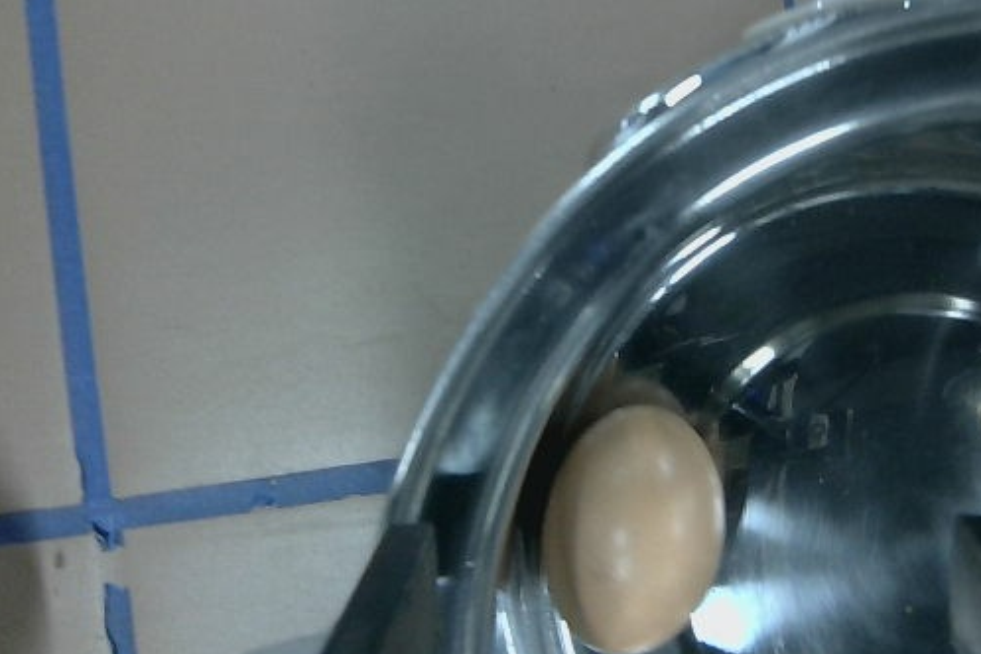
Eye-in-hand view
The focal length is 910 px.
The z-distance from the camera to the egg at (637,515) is 205 mm.
